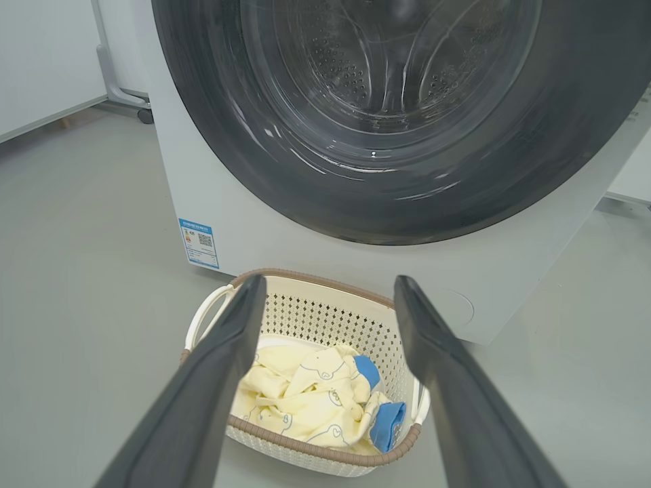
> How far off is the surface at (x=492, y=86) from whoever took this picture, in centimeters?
The camera is 33.7 cm from the surface at (x=492, y=86).
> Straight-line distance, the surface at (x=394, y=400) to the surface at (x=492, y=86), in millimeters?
The distance is about 392 mm.
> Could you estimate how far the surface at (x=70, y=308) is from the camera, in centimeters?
That's 57.6 cm.
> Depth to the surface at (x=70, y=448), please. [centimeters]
About 42.1 cm.
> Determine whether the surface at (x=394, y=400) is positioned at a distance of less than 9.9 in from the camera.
no
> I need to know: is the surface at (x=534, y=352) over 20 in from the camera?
yes
